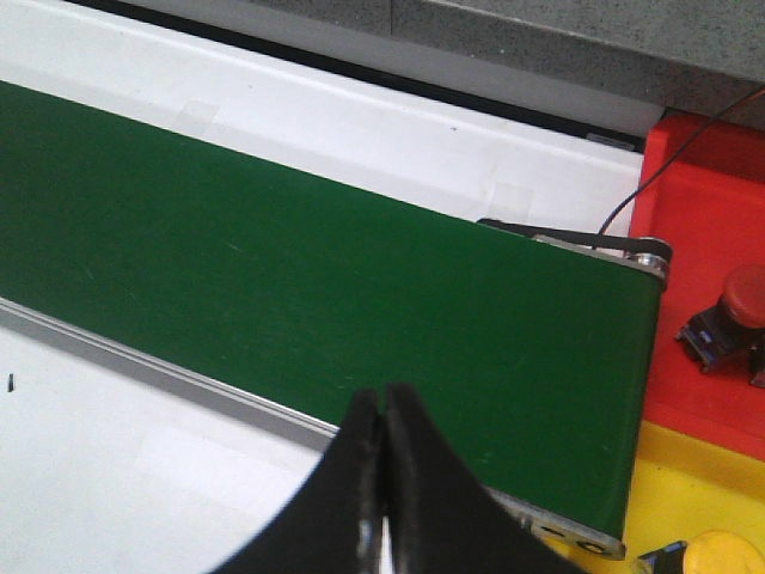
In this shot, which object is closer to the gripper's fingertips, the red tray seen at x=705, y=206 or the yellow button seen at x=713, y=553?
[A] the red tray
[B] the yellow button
[B]
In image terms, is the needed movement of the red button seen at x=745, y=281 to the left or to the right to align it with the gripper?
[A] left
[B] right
[A]
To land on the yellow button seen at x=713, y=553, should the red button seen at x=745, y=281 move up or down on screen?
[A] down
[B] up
[A]
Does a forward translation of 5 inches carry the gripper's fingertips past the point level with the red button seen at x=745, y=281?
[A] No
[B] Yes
[A]
